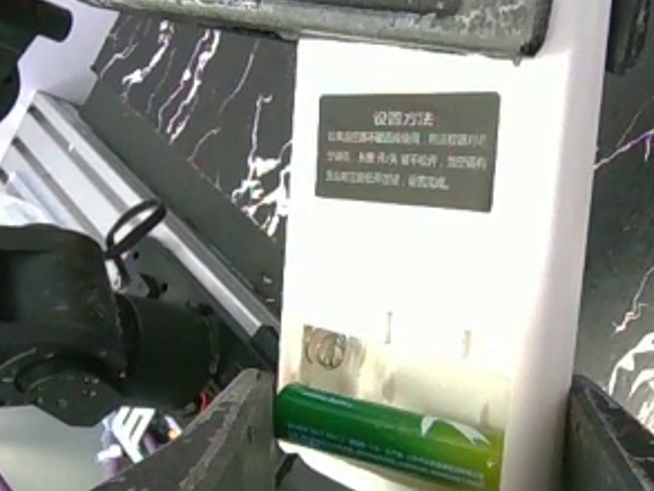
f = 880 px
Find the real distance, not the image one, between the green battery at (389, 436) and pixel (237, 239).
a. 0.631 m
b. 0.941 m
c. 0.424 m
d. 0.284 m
c
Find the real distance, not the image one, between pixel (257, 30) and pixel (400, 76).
0.028 m
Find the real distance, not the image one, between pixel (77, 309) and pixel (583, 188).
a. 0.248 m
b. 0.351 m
b
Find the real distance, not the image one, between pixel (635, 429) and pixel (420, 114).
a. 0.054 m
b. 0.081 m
a
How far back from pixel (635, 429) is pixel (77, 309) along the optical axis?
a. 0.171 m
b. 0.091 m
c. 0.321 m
c
